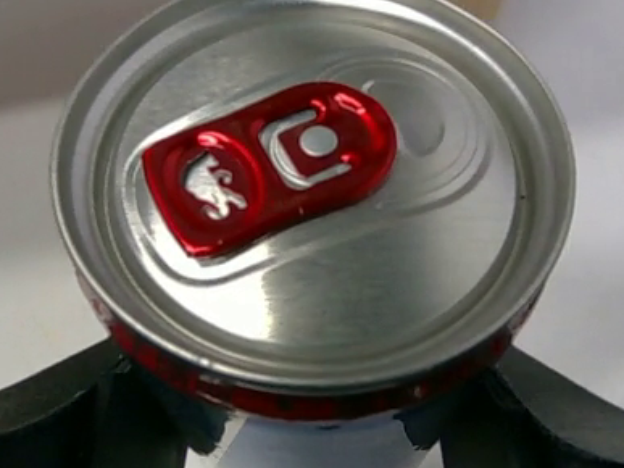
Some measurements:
> What is the depth value of the can? Reply in plain English.
Roughly 79 mm.
> Does the can measure less than 40 mm from side to side?
No
